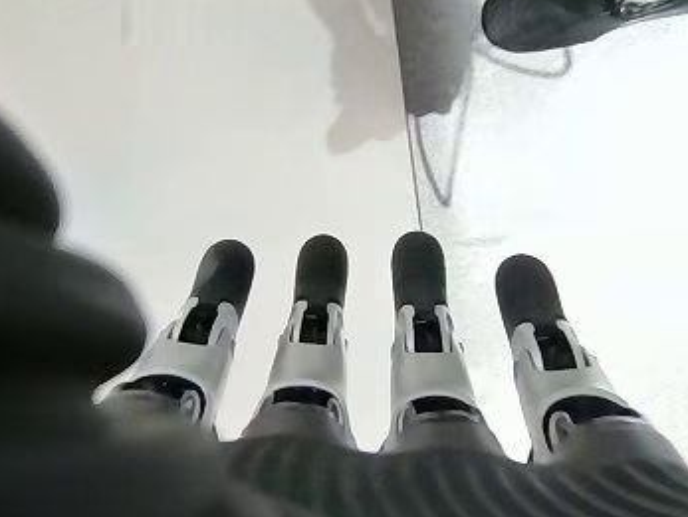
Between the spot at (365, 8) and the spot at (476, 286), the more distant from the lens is the spot at (476, 286).
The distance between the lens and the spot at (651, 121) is 49.6 cm.
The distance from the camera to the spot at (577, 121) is 51.1 cm.
